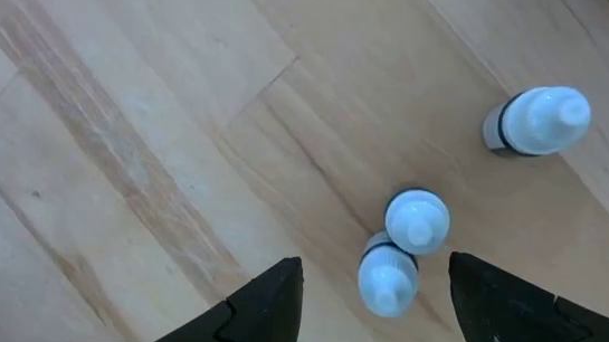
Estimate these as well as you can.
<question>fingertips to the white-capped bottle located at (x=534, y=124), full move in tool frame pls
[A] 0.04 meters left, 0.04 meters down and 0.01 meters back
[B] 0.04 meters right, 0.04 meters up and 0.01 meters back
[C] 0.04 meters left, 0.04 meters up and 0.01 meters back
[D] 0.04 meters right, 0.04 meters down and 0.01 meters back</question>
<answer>[B]</answer>
